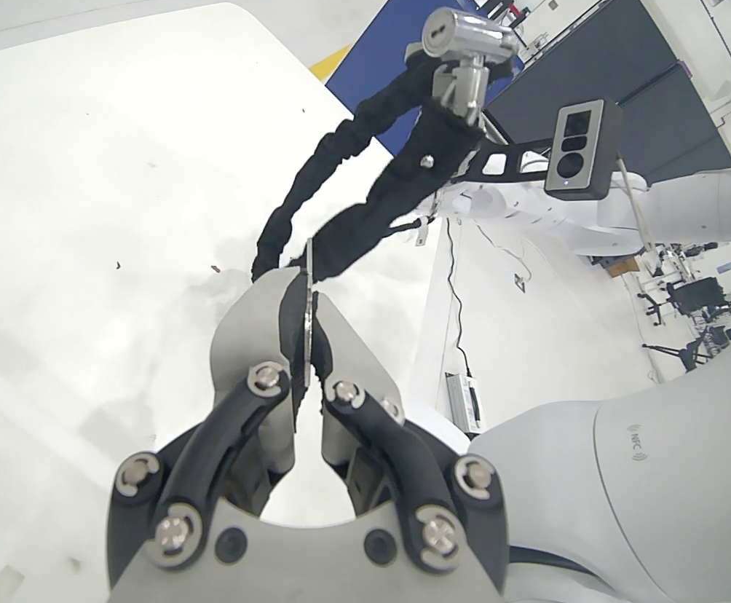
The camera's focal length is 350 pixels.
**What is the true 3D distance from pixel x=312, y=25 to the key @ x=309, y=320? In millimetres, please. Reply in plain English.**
Measured point to point, pixel x=312, y=25 and the key @ x=309, y=320 are 2929mm apart.

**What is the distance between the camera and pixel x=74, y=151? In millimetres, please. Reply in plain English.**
The camera sees pixel x=74, y=151 at a depth of 287mm.

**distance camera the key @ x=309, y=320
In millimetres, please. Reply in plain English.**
Looking through the camera, the key @ x=309, y=320 is about 118mm away.

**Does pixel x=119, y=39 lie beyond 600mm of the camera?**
no

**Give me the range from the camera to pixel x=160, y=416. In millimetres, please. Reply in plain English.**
Pixel x=160, y=416 sits 254mm from the camera.

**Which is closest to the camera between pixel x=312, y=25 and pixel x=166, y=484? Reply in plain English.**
Weighing pixel x=312, y=25 against pixel x=166, y=484 for camera distance, the nearer is pixel x=166, y=484.

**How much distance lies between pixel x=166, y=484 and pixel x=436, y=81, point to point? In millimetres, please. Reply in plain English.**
The 3D distance between pixel x=166, y=484 and pixel x=436, y=81 comes to 213mm.

